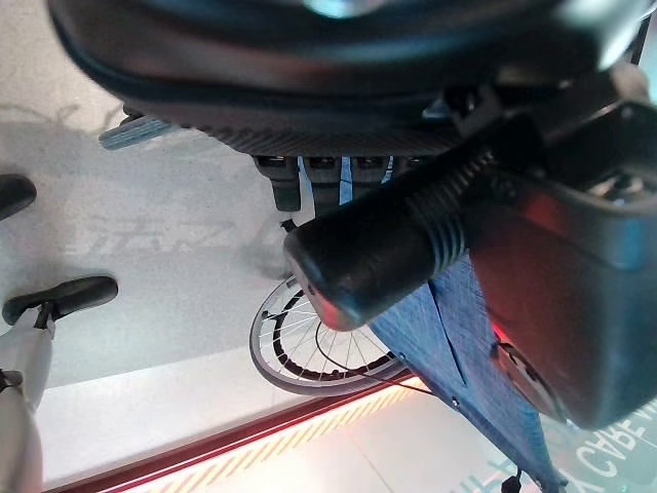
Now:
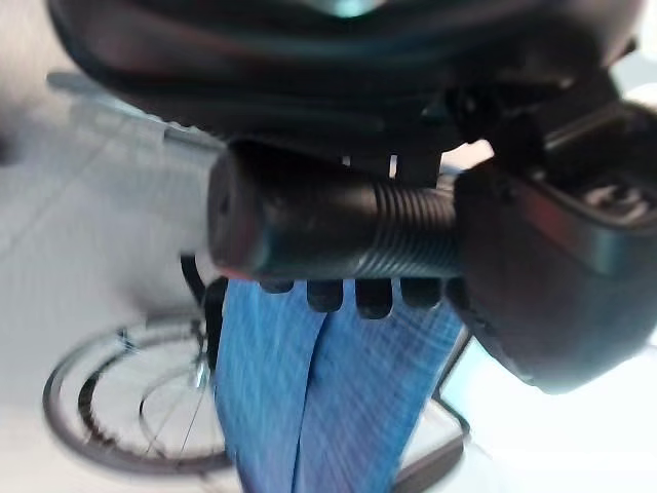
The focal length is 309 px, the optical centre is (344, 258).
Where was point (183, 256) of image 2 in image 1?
[283, 223]
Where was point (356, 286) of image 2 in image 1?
hidden
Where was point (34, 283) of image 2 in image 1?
[190, 280]
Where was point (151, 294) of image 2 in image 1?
[272, 264]
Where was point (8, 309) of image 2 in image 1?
[181, 304]
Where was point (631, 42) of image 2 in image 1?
on the gripper
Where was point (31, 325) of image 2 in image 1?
[200, 311]
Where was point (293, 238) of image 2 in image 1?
on the gripper
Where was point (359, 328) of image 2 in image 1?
hidden
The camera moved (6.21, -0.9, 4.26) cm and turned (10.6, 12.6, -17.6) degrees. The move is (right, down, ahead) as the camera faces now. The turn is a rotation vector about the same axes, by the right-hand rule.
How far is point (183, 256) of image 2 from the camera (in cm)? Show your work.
In image 1: (283, 223)
Lens distortion: small
Corrected for the turn = (283, 223) rotated by (-10.6, -12.6, 17.6) degrees = (216, 251)
Disparity in x = 216 - 183 = 33 px
Pixels from centre = 216 - 344 = -128 px
Depth = (focal length × move right - pixels from centre × move ahead) / disparity = (309 × 6.21 - (-128) × 4.26) / 33 = (1918.89 - (-545.28)) / 33 = 2464.17 / 33 = 74.7 cm
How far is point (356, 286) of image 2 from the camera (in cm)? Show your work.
In image 1: hidden, so can't triangulate
Estimated depth ≈ 13.0 cm
